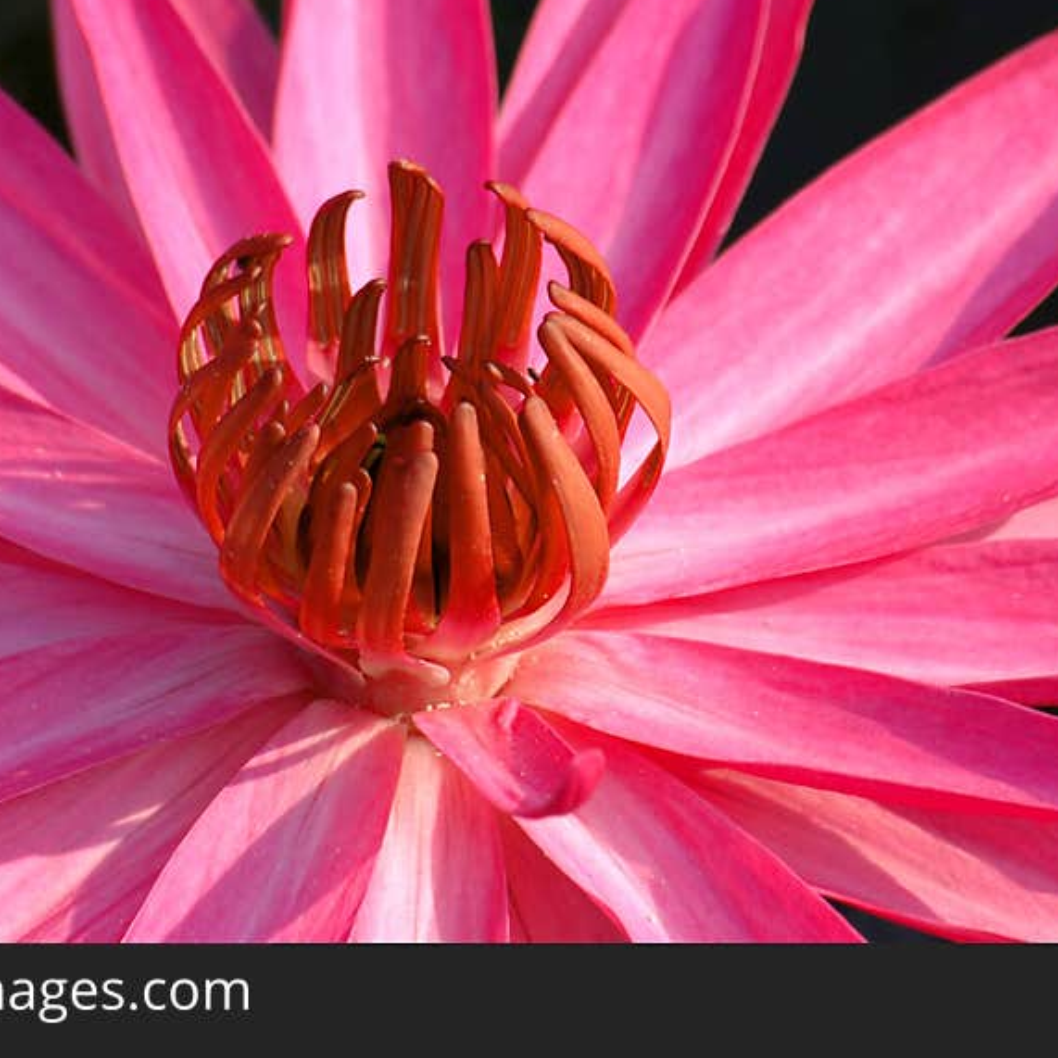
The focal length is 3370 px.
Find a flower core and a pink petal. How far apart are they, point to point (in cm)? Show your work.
Flower core: at (415, 447), depth ≈ 28.7 cm
Pink petal: at (944, 221), depth ≈ 32.4 cm
Offset across the image ≈ 5.5 cm
Depth offset = 32.4 - 28.7 = 3.7 cm
Straight-line distance = √(offset across the image² + depth offset²) = √(5.5² + 3.7²) = 6.6 cm
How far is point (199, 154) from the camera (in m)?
0.33
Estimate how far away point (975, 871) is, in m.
0.29
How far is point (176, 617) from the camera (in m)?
0.31
